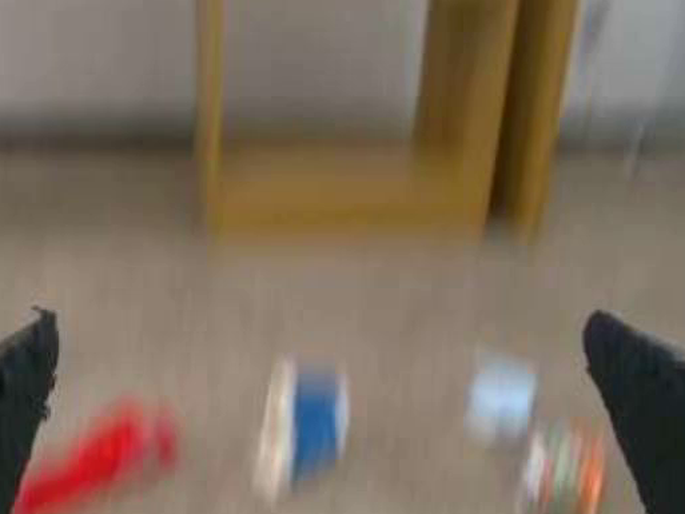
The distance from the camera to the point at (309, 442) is 29 inches.
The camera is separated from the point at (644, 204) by 64 inches.
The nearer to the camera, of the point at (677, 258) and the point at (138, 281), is the point at (138, 281).
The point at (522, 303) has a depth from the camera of 45 inches.
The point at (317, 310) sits 42 inches from the camera.
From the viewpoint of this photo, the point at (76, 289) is 41 inches away.
